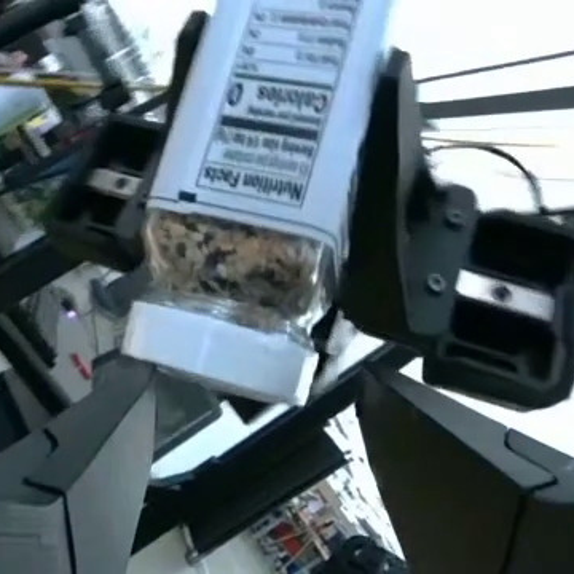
sideways and vertical correction to aim the gripper at the white cap @ (219, 354)? Measure in mm. Just the number. Count right and down as positive.
-9, -5
Estimate the distance between the camera and the white cap @ (219, 354). Measure in mm. Just the number.
111
